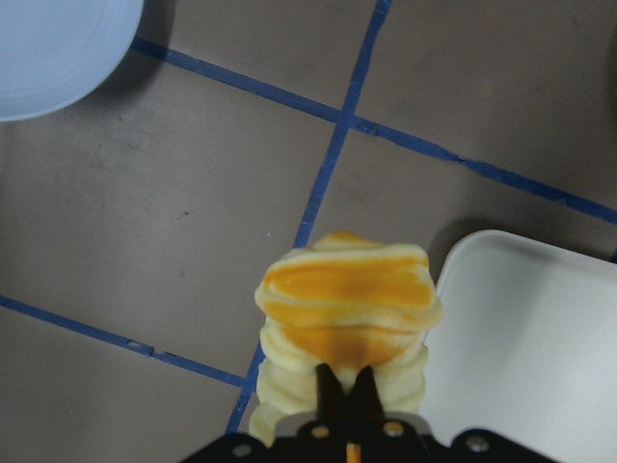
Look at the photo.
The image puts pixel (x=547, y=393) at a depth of 37.5 centimeters.
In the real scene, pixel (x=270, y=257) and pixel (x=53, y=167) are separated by 18.3 centimeters, point to point.
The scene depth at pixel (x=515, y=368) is 37.1 centimeters.
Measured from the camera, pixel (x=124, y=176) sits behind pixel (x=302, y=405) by 19.5 centimeters.
